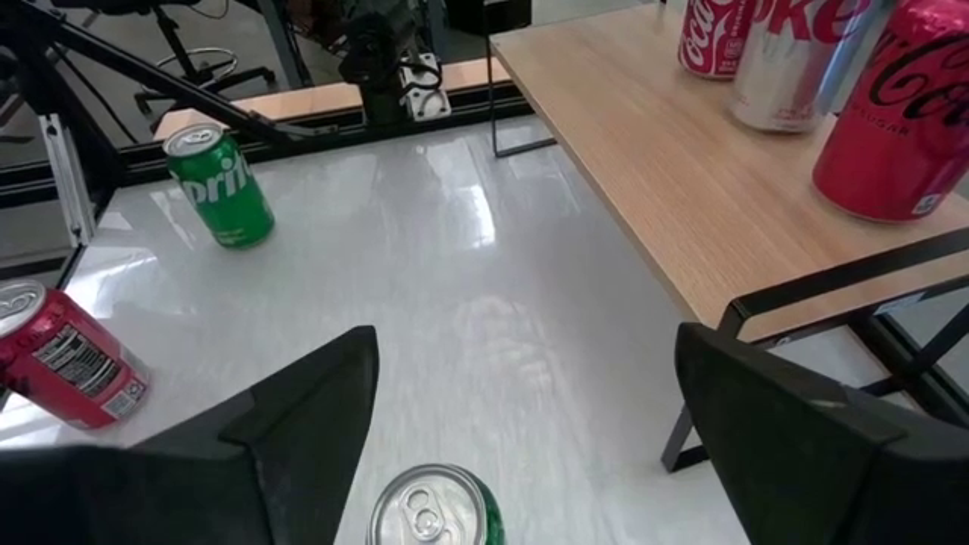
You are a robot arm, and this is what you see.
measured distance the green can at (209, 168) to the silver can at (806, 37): 19.3 inches
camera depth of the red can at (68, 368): 13.9 inches
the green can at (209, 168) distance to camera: 18.3 inches
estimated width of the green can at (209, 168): 2.6 inches
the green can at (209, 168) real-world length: 5.2 inches
